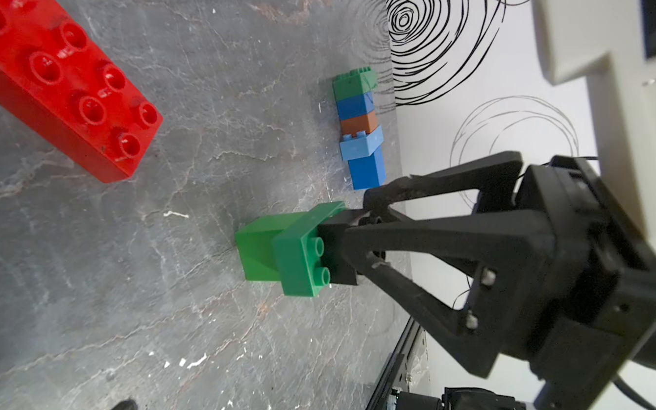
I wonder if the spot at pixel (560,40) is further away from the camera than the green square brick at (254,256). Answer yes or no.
no
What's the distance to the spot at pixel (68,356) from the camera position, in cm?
10.9
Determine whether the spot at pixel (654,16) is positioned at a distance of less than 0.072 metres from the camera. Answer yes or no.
no
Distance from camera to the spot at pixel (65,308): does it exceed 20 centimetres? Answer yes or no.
no
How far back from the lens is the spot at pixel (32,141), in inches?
4.2
